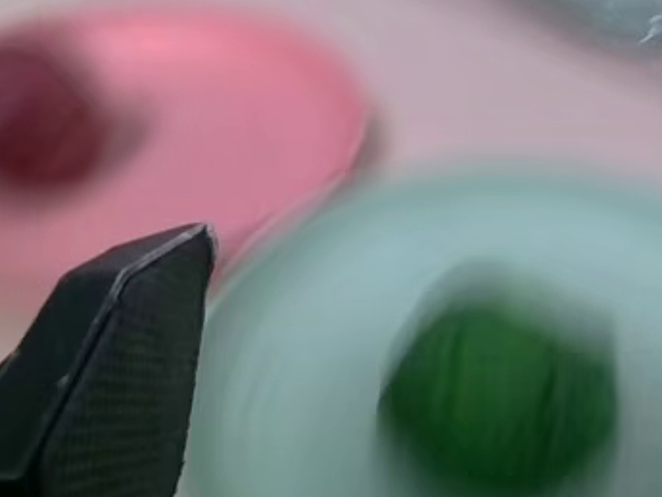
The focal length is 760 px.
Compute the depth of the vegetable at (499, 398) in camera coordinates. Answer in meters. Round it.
about 0.18 meters

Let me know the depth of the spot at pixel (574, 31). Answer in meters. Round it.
about 0.41 meters

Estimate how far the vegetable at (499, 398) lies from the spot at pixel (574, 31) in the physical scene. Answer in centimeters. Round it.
about 29 centimeters

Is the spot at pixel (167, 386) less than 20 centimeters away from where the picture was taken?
yes

